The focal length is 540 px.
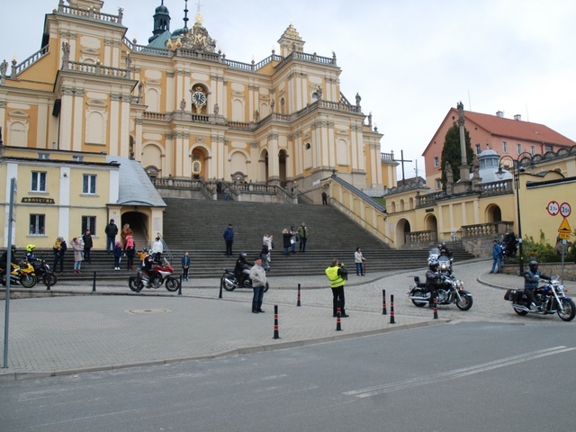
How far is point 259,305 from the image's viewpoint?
14843 millimetres

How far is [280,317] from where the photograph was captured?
1429 cm

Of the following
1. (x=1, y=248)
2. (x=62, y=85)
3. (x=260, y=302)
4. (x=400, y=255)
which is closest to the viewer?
(x=260, y=302)

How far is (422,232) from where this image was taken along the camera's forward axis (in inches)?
1448

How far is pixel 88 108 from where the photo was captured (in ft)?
136

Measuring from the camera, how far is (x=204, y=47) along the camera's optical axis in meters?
61.5

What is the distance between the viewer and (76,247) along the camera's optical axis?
22.3 meters

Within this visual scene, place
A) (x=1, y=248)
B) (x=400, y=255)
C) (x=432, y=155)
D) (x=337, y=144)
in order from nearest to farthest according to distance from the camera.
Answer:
(x=1, y=248)
(x=400, y=255)
(x=337, y=144)
(x=432, y=155)

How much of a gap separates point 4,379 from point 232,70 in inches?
2279

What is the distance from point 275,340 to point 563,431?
6.43 metres

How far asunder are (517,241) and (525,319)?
1395cm

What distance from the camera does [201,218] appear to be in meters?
34.7

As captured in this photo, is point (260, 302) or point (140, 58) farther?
point (140, 58)

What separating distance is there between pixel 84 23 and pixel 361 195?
28.5 m

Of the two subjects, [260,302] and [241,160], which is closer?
[260,302]

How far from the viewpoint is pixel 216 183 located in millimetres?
47062

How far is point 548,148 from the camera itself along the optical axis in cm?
7449

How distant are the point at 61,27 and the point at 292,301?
1576 inches

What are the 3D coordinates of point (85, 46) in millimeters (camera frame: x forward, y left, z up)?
(47374, 17669, 14780)

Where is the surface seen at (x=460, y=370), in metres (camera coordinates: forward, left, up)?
(7.87, -2.53, -2.26)

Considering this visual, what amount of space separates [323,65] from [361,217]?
26.5m

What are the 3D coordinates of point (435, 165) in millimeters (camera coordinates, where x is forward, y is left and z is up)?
(76455, -21006, 7255)

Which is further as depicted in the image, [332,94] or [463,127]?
[332,94]
